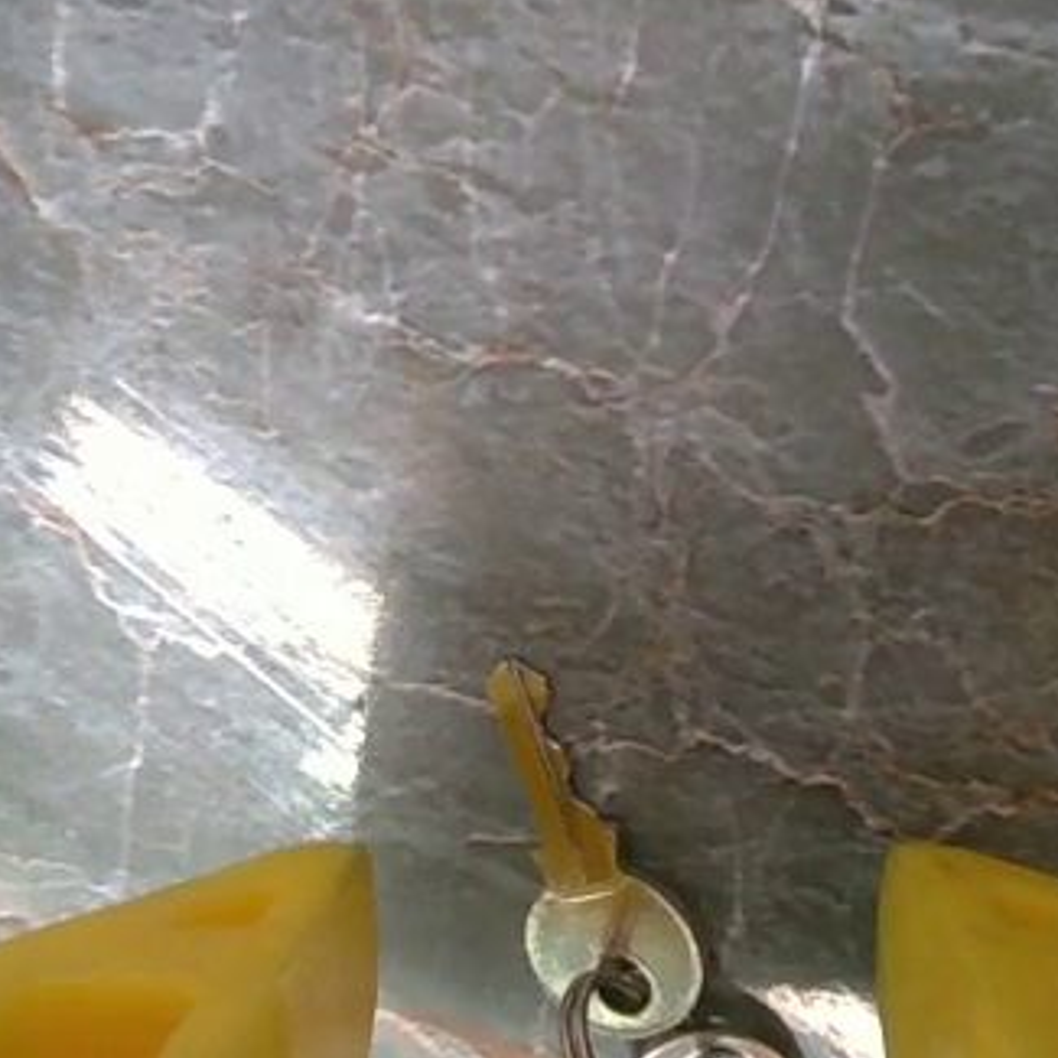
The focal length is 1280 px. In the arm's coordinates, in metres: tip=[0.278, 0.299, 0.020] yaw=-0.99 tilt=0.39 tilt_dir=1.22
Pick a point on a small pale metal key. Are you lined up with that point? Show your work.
Small pale metal key: pixel (594, 893)
Where the gripper would land: (638, 887)
Error right in the picture ≈ -0.003 m
Error up in the picture ≈ -0.001 m
Picture right, in the arm's axes = (cos(yaw), sin(yaw)) = (cos(-0.99), sin(-0.99)) = (0.549, -0.836)
Picture up, in the arm's axes = (-sin(yaw), cos(yaw)) = (0.836, 0.549)
Move = error right × picture right + error up × picture up = -0.003 × (0.549, -0.836) + (-0.001) × (0.836, 0.549) = (-0.002, 0.002) m
Target = tip + move = (0.278, 0.299) + (-0.002, 0.002) = (0.276, 0.301) m
Distance to move = √((-0.002)² + 0.002²) = 0.003 m
Lined up (within 0.02 m)? 0.003 < 0.02, so yes
